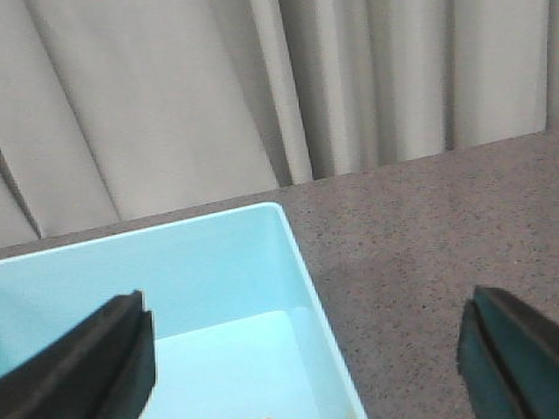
Prompt: Along the viewing direction, how far away is the spot at pixel x=443, y=53, in cm? Number only.
Response: 69.2

Prompt: Is the spot at pixel x=227, y=205 more in the foreground than the spot at pixel x=13, y=415?
Response: Nope.

Prompt: Guess how far the spot at pixel x=441, y=300 is from the lens. Measure in cm. Number only.
Response: 48.0

Prompt: From this vantage point, how far off is the spot at pixel x=260, y=176, in cm? Number only.
Response: 69.6

Prompt: Could you estimate how far the spot at pixel x=5, y=271 is from the camera, in cm? Number only.
Response: 43.7

